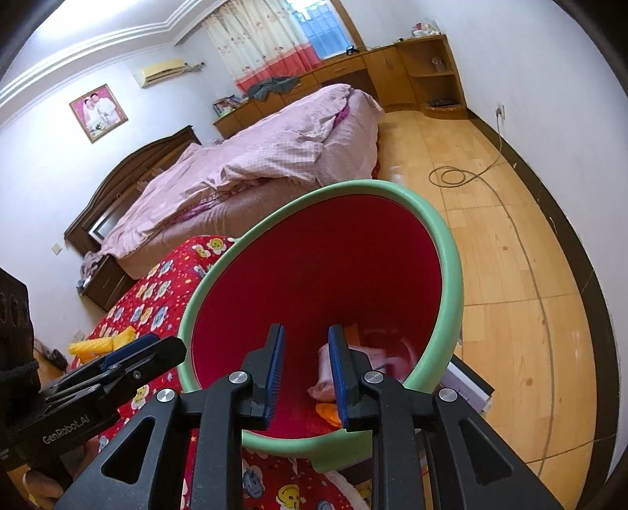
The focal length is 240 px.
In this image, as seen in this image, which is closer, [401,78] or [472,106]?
[472,106]

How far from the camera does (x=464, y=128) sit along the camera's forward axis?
4.585 feet

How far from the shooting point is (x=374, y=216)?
8.80 inches

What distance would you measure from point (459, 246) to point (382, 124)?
6.093ft

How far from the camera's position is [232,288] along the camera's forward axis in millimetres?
266

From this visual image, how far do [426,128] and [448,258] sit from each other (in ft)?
6.972

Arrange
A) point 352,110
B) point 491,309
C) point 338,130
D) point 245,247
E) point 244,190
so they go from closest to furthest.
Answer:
point 245,247 → point 491,309 → point 244,190 → point 338,130 → point 352,110

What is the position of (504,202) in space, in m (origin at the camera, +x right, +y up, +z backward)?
(0.904, 0.306, -0.818)

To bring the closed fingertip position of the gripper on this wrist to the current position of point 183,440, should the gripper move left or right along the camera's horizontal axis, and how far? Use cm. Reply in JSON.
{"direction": "left", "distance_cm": 4.2}

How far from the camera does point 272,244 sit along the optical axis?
280 millimetres

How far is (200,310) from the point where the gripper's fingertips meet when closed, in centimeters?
15.2

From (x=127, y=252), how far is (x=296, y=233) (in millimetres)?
1672

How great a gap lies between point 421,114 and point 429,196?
1.550 metres

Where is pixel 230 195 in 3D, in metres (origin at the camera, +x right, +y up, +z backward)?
(-0.285, 0.264, -0.826)

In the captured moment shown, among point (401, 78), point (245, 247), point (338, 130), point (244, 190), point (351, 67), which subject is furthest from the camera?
point (351, 67)

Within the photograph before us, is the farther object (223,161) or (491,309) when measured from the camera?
(223,161)

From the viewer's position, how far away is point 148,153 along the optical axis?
2.065 meters

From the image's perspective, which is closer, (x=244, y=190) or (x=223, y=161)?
(x=244, y=190)

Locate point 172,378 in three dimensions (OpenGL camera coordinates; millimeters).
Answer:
(-127, -103, -185)

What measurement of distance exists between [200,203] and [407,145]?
4.906 ft

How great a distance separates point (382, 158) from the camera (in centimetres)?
155.2

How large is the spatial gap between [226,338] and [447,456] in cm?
23.5

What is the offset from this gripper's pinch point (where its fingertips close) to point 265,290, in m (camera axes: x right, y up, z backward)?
(-0.053, 0.010, -0.157)

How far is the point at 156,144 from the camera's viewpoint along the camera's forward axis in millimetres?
2144

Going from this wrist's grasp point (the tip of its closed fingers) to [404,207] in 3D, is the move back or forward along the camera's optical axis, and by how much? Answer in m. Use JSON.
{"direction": "forward", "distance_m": 0.051}

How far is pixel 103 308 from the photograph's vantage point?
4.649 feet

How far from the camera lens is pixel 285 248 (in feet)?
0.928
